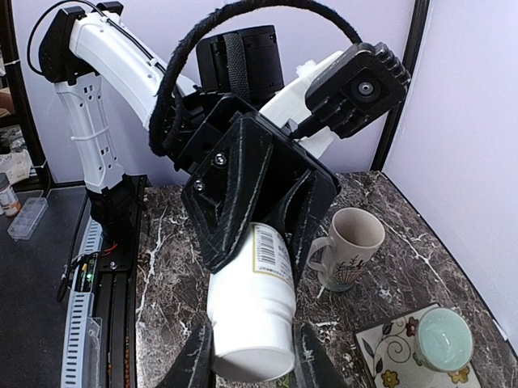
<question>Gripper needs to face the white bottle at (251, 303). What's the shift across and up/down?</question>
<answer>left: 0.000 m and up: 0.017 m</answer>
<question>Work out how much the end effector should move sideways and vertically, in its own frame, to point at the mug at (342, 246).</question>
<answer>right: 0.137 m and down: 0.157 m</answer>
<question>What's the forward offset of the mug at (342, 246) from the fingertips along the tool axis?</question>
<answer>~0.266 m</answer>
